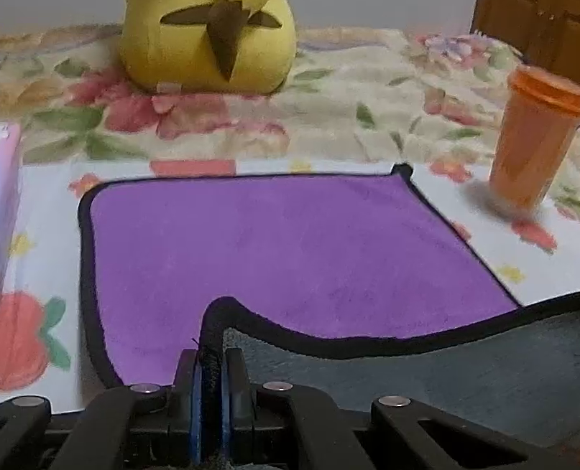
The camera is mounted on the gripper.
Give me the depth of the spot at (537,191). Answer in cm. Depth: 46.8 cm.
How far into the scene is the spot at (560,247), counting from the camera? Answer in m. The depth is 0.460 m.
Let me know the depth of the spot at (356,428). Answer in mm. It's about 92 mm away.
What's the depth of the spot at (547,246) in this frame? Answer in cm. Roughly 45.8 cm.
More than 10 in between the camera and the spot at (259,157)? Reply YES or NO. YES
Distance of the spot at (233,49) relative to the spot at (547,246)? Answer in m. roughly 0.416 m
